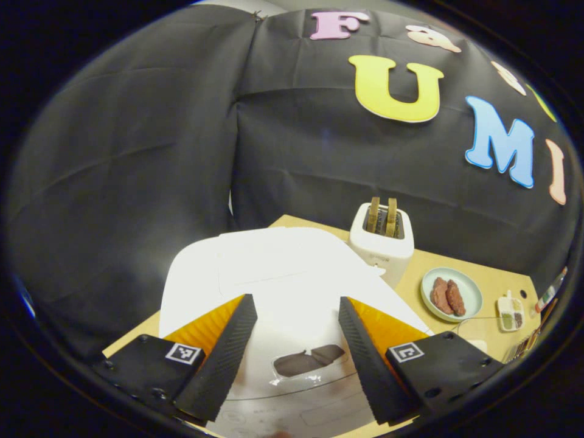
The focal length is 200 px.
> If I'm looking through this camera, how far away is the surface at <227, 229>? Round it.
0.94 m
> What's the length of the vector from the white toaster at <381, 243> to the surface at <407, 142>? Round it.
0.44 m
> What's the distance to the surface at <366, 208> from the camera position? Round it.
0.48 m
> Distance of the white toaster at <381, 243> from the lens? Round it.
0.35 m
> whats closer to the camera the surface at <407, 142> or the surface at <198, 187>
the surface at <407, 142>
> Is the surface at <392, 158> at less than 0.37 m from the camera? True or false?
false
